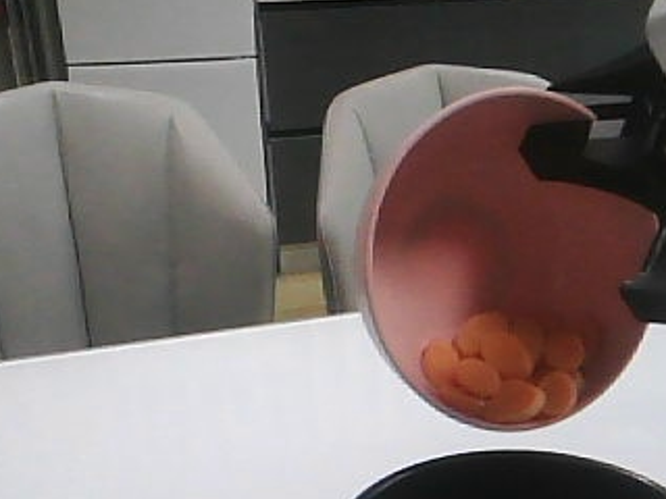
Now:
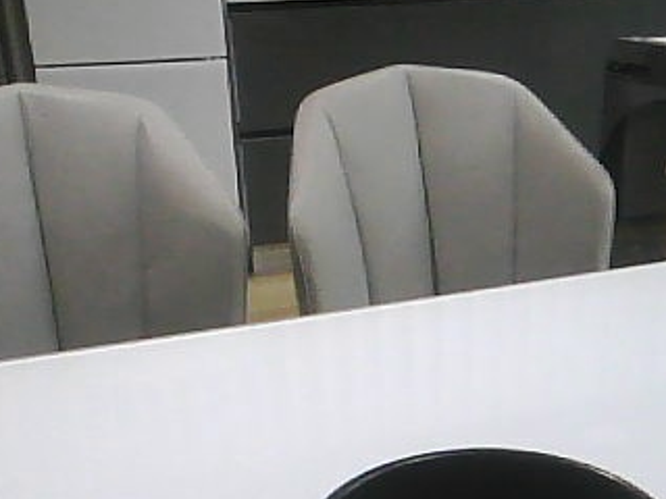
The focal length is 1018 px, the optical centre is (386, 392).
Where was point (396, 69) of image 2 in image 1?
[426, 69]
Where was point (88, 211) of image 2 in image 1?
[119, 208]
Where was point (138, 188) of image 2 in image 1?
[168, 186]
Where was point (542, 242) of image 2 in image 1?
hidden
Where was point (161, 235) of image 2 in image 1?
[190, 233]
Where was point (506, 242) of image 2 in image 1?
hidden
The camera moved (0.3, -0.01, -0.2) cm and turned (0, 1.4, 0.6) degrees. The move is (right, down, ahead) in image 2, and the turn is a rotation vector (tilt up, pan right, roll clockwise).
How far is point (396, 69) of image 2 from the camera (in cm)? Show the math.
Match in image 1: (426, 69)
Lens distortion: small
Corrected for the turn = (426, 69) rotated by (0, -1.4, -0.6) degrees = (398, 69)
Disparity in x = 398 - 396 = 2 px, too small to triangulate
Depth ≈ 148.3 cm
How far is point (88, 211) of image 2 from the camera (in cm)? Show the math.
Match in image 1: (119, 208)
Lens distortion: small
Corrected for the turn = (119, 208) rotated by (0, -1.4, -0.6) degrees = (90, 210)
Disparity in x = 90 - 88 = 2 px, too small to triangulate
Depth ≈ 133.0 cm
